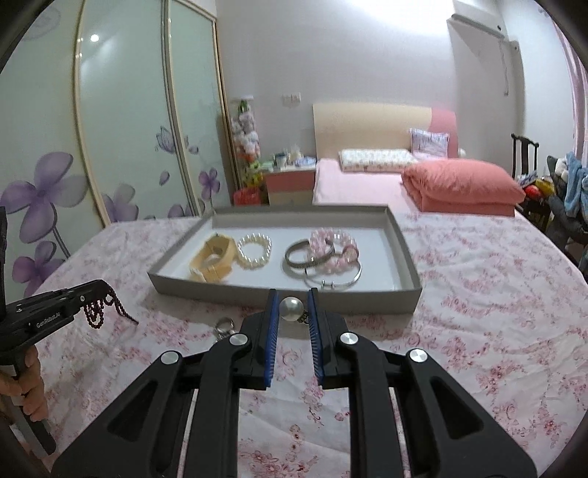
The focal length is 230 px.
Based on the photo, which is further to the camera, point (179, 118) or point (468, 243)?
point (179, 118)

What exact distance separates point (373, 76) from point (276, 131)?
3.679 ft

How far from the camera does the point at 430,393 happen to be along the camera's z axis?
4.3 centimetres

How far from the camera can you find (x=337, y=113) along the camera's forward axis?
1.848 meters

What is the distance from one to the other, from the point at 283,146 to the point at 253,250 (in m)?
2.020

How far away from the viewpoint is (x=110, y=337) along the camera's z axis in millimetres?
195

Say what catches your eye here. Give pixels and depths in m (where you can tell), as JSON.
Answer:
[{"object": "pearl bracelet", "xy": [254, 251]}, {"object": "coral duvet", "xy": [463, 184], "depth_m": 0.877}, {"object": "pink bead bracelet", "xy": [336, 240]}, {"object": "pearl earring", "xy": [291, 308], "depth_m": 0.121}, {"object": "nightstand", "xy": [290, 184], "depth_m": 1.967}, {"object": "cream watch strap", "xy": [213, 259]}]

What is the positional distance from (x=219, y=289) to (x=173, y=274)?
0.403 feet

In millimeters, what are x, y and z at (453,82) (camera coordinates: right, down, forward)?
(1624, -1598, 1451)

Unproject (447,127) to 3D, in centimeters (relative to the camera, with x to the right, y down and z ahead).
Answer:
(151.2, -109.5, 166.0)

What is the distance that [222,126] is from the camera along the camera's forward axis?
6.580 feet

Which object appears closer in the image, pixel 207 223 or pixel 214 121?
pixel 207 223

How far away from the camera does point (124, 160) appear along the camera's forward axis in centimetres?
92.1

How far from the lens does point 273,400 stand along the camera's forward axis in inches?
5.76

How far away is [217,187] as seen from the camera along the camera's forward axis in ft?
6.498

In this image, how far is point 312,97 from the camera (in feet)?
6.066

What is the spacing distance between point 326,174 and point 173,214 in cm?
116.7

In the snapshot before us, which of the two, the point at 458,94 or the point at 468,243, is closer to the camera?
the point at 468,243
